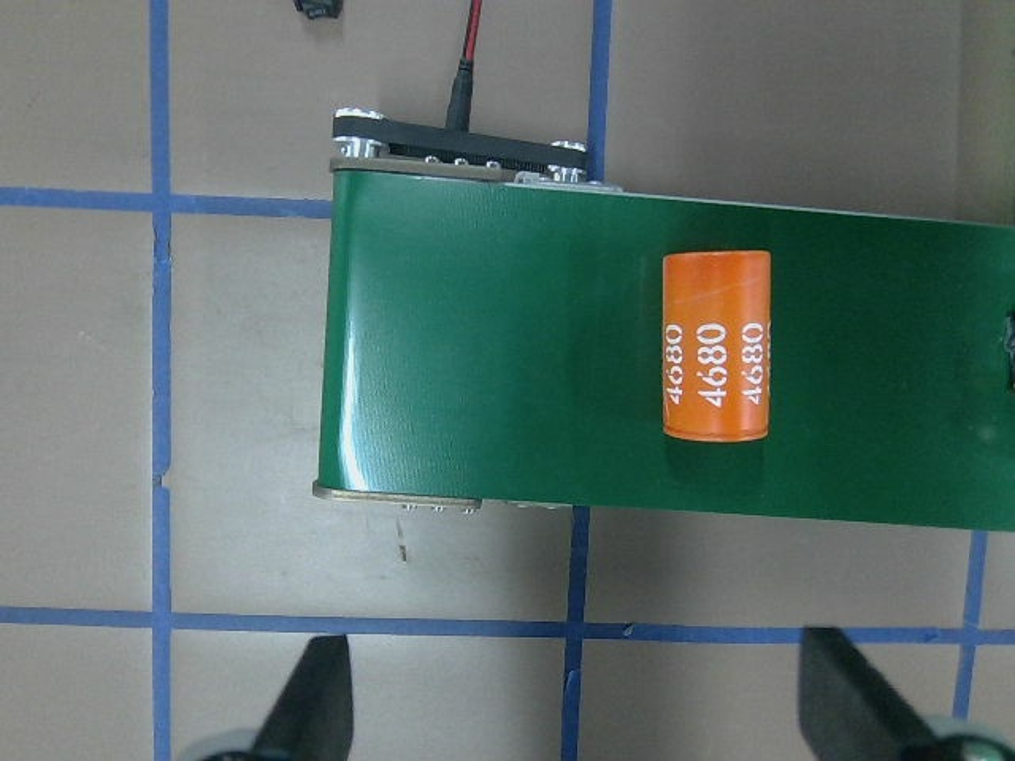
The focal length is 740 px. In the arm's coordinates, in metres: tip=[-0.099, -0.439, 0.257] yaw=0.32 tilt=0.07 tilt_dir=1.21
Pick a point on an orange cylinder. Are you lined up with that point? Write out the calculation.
Orange cylinder: at (717, 292)
Going straight down, the gripper lands at: (524, 481)
Error right in the picture ≈ 0.080 m
Error up in the picture ≈ 0.084 m
Picture right, in the arm's axes = (cos(yaw), sin(yaw)) = (cos(0.32), sin(0.32)) = (0.949, 0.315)
Picture up, in the arm's axes = (-sin(yaw), cos(yaw)) = (-0.315, 0.949)
Move = error right × picture right + error up × picture up = 0.080 × (0.949, 0.315) + 0.084 × (-0.315, 0.949) = (0.049, 0.105) m
New position = tip + move = (-0.099, -0.439) + (0.049, 0.105) = (-0.050, -0.334) m
Length of the move = √(0.049² + 0.105²) = 0.116 m
Lined up (within 0.02 m)? 0.116 ≥ 0.02, so no
